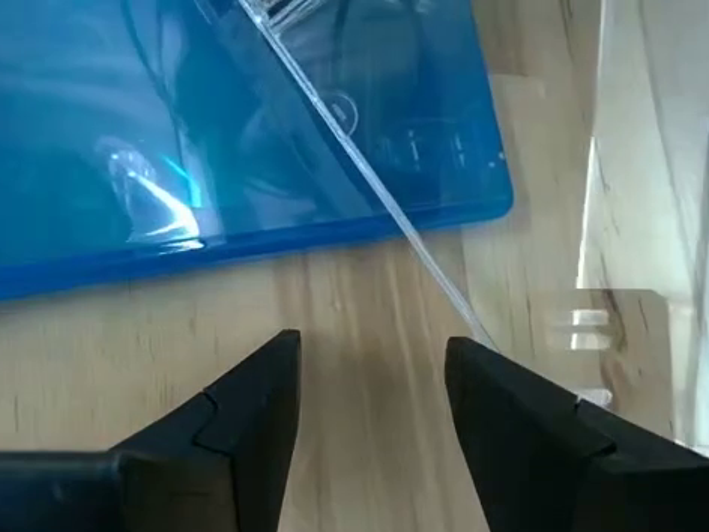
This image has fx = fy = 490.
In the end effector's frame, what displacement reaches the blue case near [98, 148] in mm?
left by 59; up by 46; forward by 4
